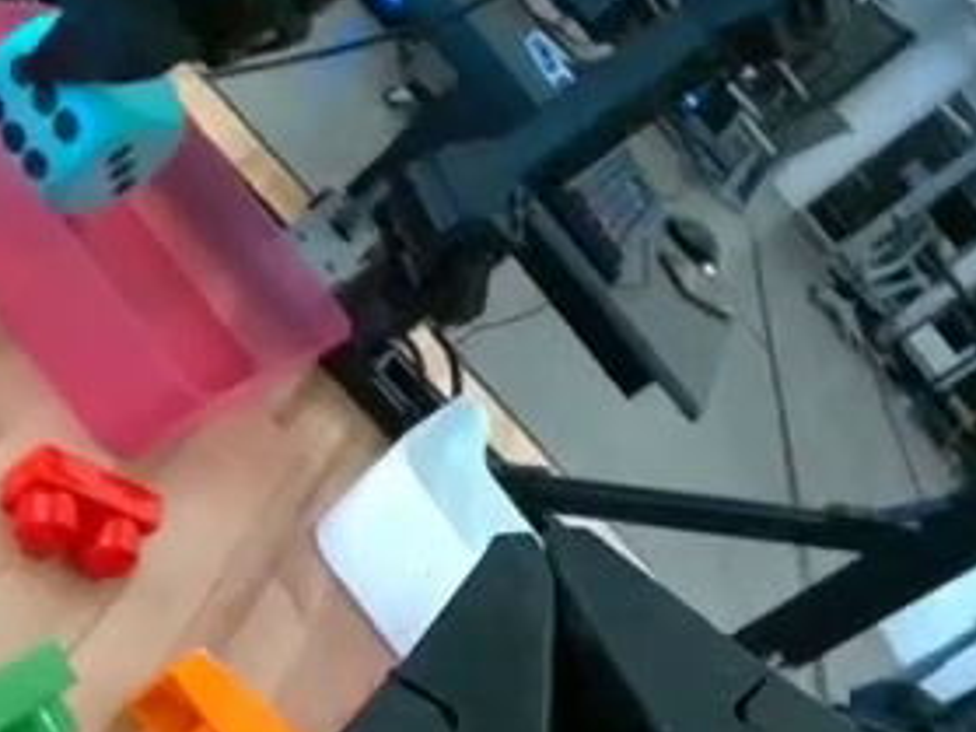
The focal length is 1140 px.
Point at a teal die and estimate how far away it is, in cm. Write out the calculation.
Pixel: (92, 134)
Opposite edges: (4, 41), (142, 179)
Span in pixels = sqrt((142 - 4)^2 + (179 - 41)^2) = 195 px
Physical span: about 9.6 cm
Distance = focal length * physical span / span in pixels = 1140 * 9.6 / 195 = 56.1 cm
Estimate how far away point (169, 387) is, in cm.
53.7
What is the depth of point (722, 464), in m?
3.79
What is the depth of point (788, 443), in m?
4.21
